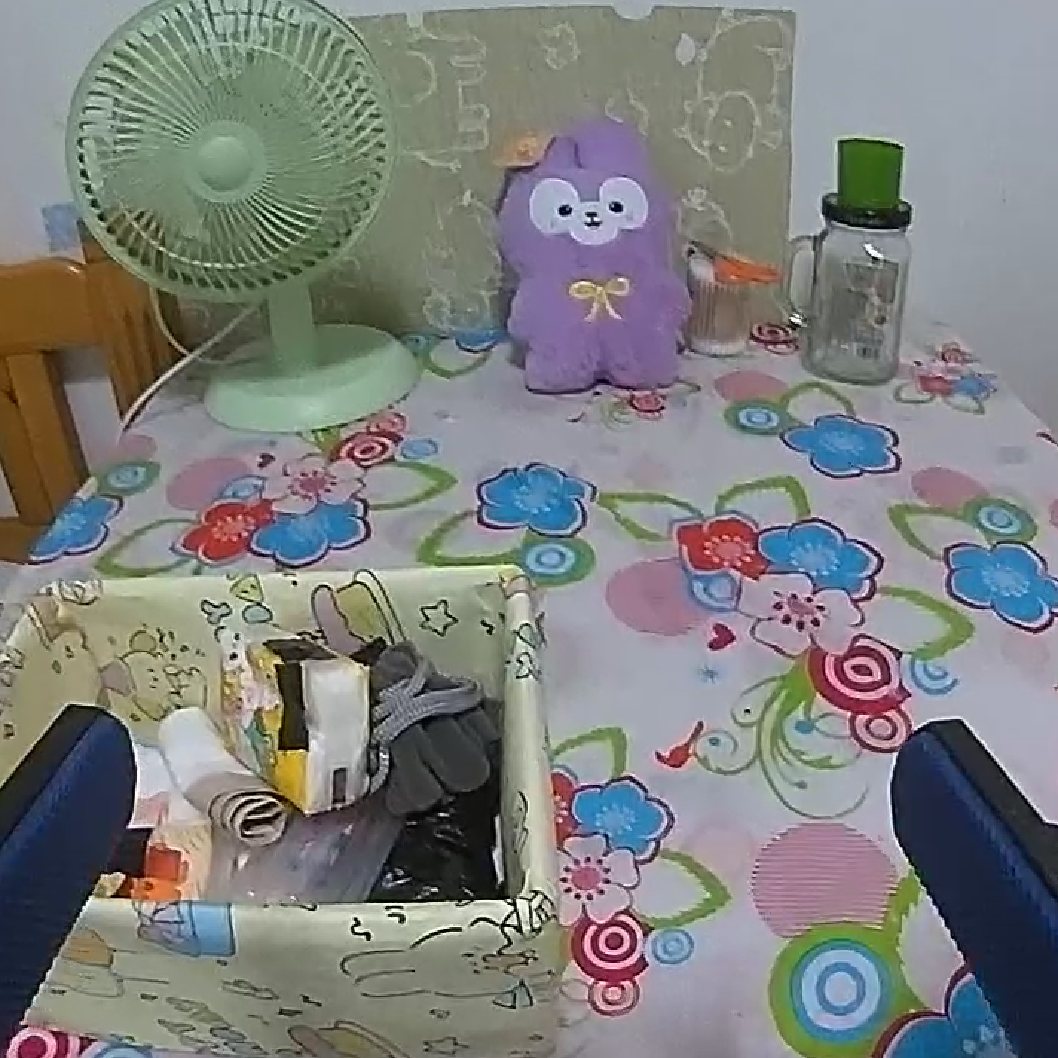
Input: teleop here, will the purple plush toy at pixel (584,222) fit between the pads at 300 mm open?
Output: yes
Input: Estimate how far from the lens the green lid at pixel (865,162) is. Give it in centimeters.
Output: approximately 62.3 cm
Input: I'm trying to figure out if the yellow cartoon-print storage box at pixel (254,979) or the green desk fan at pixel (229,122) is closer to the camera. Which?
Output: the yellow cartoon-print storage box
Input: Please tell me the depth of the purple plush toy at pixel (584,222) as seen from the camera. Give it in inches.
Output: approximately 27.0 in
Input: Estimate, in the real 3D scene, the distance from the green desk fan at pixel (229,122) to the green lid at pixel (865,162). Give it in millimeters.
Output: approximately 451 mm
